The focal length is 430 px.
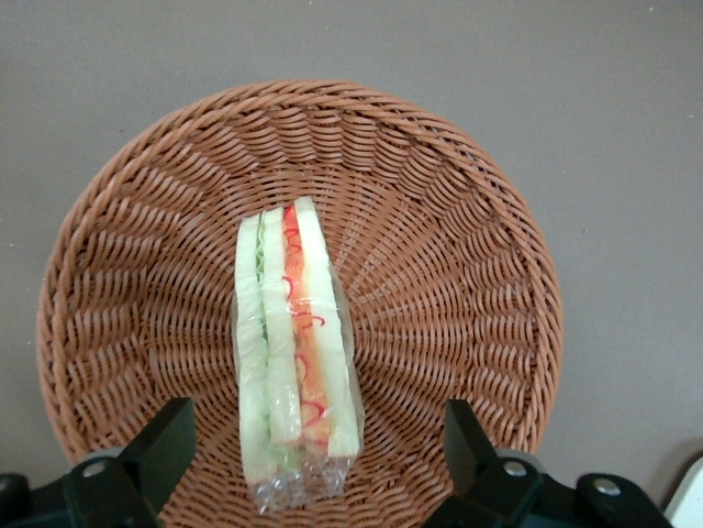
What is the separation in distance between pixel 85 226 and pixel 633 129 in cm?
35.6

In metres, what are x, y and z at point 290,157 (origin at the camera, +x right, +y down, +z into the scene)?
(-0.040, -0.070, 0.268)

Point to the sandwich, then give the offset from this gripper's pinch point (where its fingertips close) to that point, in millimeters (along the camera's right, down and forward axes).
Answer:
[294,353], offset (-13, -17, 18)

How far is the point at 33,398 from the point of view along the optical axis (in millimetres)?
285

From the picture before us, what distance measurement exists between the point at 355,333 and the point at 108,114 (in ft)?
0.705

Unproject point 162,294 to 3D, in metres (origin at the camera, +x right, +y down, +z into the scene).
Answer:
(-0.124, 0.016, 0.274)

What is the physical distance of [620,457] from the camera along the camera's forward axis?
0.316m

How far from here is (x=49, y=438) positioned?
0.287 m

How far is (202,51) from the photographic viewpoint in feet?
0.906

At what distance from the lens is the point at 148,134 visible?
0.224 meters

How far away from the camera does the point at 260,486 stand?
159 mm

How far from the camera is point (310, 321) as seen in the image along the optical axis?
0.190 meters

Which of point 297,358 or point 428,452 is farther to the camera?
point 428,452

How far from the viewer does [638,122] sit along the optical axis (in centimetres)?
29.8

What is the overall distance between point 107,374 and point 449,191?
0.234 meters

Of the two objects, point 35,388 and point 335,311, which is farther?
point 35,388

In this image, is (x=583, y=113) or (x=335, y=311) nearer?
(x=335, y=311)

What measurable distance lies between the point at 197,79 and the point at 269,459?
0.238 metres
